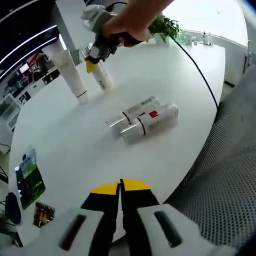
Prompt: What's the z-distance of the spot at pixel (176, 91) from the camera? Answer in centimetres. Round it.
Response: About 28 centimetres

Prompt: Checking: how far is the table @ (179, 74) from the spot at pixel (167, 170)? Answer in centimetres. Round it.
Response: About 34 centimetres

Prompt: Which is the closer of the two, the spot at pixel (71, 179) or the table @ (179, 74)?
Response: The spot at pixel (71, 179)

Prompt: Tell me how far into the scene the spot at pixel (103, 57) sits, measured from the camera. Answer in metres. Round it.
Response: About 0.24 metres

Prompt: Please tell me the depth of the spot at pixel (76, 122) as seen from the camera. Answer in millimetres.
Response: About 283 millimetres

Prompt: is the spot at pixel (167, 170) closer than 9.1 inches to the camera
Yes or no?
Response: Yes

